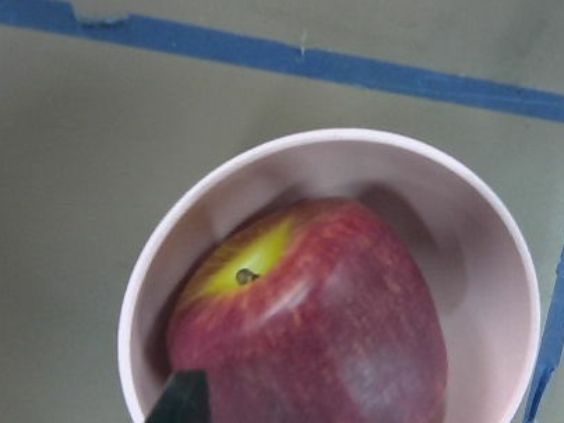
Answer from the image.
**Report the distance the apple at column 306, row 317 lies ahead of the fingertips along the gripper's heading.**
Around 0.016 m forward.

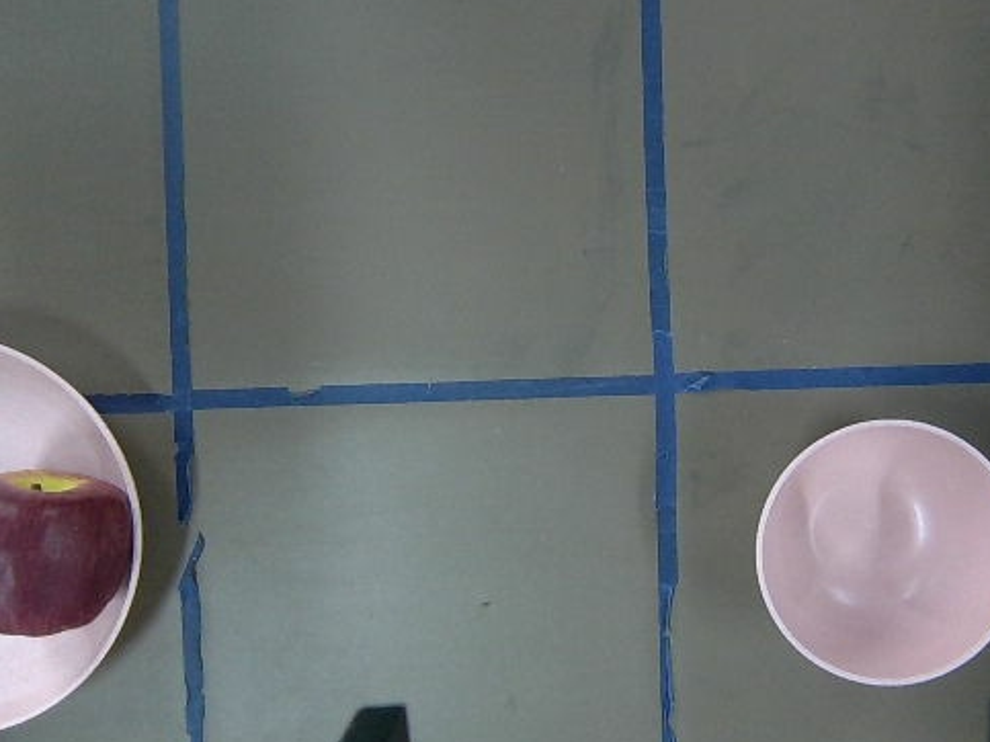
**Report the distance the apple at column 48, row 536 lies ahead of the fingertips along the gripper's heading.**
Around 0.242 m forward.

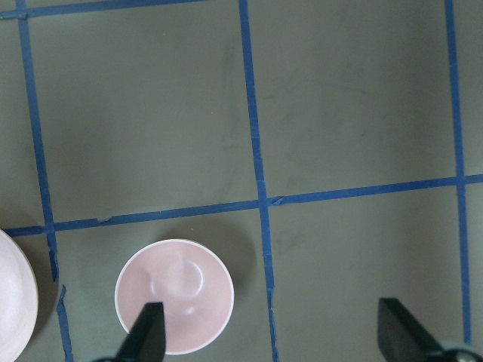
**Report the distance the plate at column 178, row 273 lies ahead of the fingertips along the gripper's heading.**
Around 0.237 m forward.

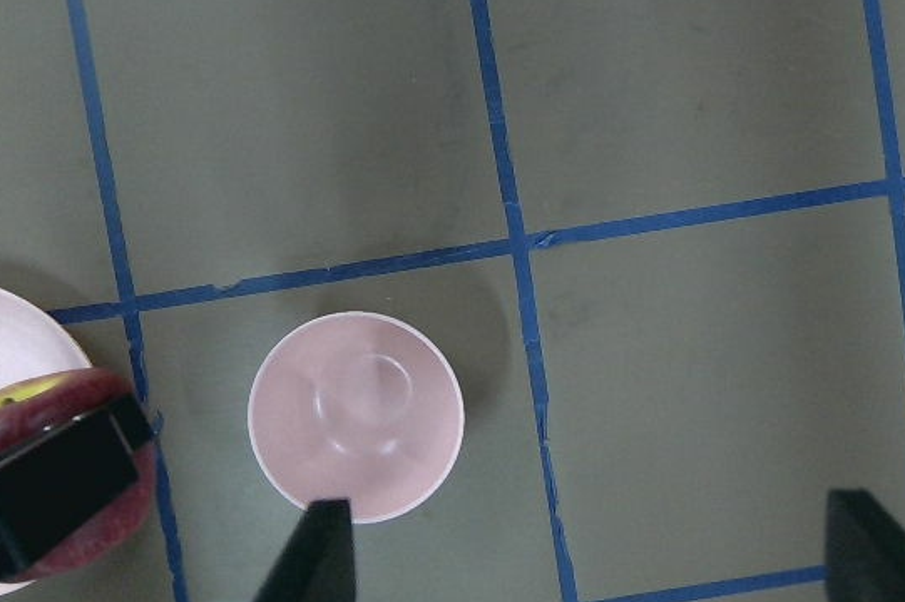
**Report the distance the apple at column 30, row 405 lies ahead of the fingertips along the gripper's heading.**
Around 0.156 m forward.

